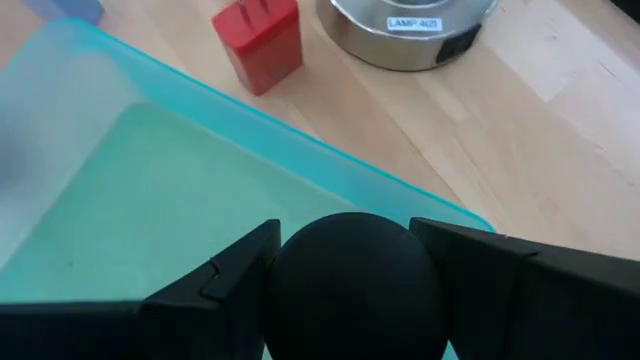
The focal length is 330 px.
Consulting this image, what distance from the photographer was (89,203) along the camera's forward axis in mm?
214

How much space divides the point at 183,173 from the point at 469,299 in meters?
0.19

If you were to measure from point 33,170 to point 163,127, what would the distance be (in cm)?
9.3

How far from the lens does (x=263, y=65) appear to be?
20.5cm

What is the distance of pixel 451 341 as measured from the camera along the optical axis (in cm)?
8.2

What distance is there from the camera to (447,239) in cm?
8.2

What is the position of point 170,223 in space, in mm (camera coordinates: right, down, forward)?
(-96, 29, 209)

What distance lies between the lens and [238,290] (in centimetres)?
6.6

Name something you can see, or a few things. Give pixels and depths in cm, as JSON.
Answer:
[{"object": "short black cylinder", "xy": [352, 285], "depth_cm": 7.8}, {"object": "red block", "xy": [259, 40], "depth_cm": 18.4}]

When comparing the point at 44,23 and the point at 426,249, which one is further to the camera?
the point at 44,23

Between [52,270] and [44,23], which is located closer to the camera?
[52,270]

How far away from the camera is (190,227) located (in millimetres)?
208

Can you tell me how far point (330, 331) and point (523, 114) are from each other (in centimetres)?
21.7

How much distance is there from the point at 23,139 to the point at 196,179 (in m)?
0.13

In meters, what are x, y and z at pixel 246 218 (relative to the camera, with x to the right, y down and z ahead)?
(-0.047, 0.025, 0.208)

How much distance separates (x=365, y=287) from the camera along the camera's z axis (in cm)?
7.8

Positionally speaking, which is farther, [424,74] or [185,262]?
[424,74]

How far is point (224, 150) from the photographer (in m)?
0.22
